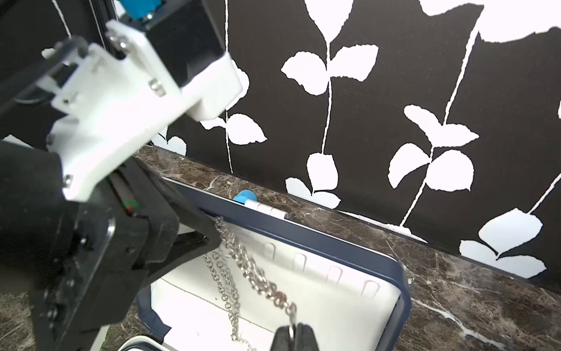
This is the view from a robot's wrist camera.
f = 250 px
[request] Could you tell me how far apart pixel (x=225, y=210) and pixel (x=396, y=216) really are?
[reply] approx 42.4 cm
[request] I want to know how far pixel (x=475, y=122) is from pixel (x=219, y=48).
[reply] Close to 41.0 cm.
[request] distance camera pixel (x=219, y=48)
[reply] About 11.4 cm.
[request] Which one is less deep in the scene, pixel (x=23, y=231) or pixel (x=225, y=210)?
[reply] Pixel (x=23, y=231) is closer to the camera.
[request] For this image, is the camera closer to pixel (x=475, y=122) or not, when compared with pixel (x=396, y=216)?
[reply] Yes
[request] Can you see whether pixel (x=321, y=262) or pixel (x=429, y=320) is farther from the camera?
[reply] Pixel (x=429, y=320) is further away.
